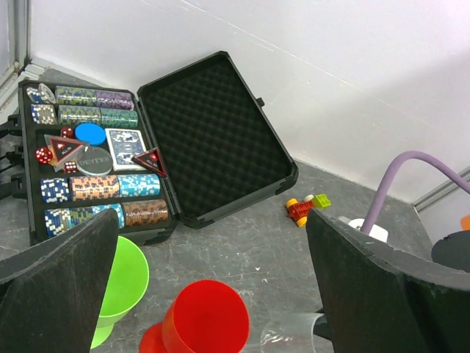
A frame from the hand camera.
How far should you strafe to line up with the black case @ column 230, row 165?
1) 2.4 centimetres right
2) 2.4 centimetres left
Answer:
1) 2.4 centimetres right
Along the direction of approach, how far does the black case lie ahead of the tips?
1) 29.6 centimetres
2) 91.3 centimetres
3) 52.0 centimetres
Answer:
1) 29.6 centimetres
